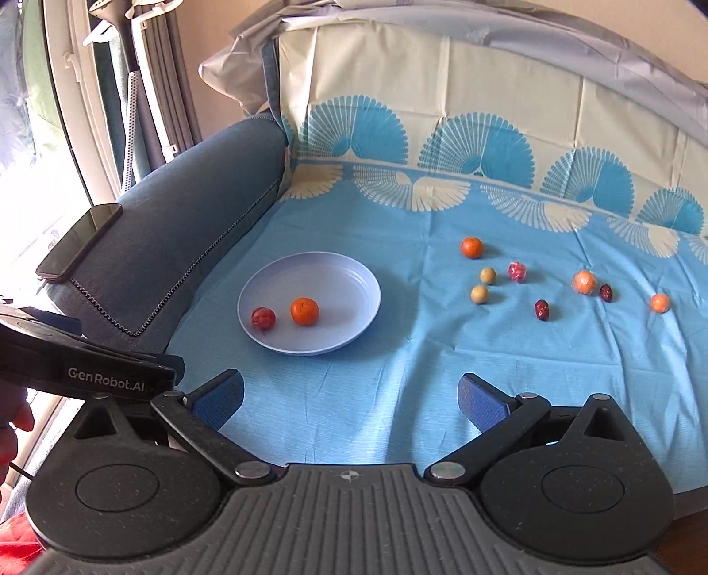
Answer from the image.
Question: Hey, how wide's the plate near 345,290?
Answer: 0.197 m

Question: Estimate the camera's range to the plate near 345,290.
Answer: 0.480 m

